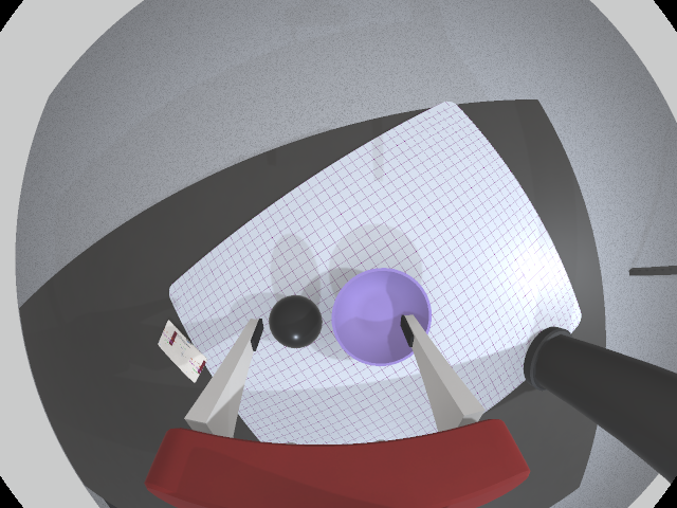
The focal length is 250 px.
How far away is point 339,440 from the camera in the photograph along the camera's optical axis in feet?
0.878

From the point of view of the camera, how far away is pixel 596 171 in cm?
79.5

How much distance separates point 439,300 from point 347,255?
0.118 m

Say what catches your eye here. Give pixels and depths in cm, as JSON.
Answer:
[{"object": "bowl", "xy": [379, 315], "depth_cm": 27.2}, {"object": "ball", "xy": [295, 322], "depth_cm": 22.9}, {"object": "card", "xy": [182, 351], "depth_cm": 29.7}]

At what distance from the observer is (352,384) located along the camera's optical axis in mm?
273

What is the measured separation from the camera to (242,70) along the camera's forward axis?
1021mm

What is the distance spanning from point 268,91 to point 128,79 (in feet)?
4.984

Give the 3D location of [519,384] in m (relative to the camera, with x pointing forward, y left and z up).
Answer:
(0.248, -0.248, -0.178)

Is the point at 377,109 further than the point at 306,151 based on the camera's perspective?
Yes

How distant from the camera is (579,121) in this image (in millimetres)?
819

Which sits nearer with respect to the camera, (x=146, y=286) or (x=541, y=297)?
(x=541, y=297)

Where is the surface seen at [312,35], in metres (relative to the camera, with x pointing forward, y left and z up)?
(1.000, 0.141, 1.186)

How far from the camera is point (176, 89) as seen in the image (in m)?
1.070

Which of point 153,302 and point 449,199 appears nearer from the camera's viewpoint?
point 449,199

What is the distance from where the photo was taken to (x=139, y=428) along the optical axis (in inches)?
11.91

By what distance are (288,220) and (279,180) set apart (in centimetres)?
5.5

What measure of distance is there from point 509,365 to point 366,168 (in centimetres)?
31.4

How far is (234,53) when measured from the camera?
1044 mm
